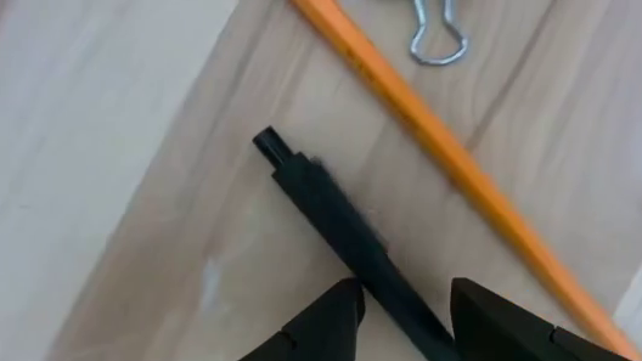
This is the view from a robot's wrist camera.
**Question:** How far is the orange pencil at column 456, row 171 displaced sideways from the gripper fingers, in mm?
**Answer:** 15 mm right

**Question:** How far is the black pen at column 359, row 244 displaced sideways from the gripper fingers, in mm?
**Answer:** 11 mm left

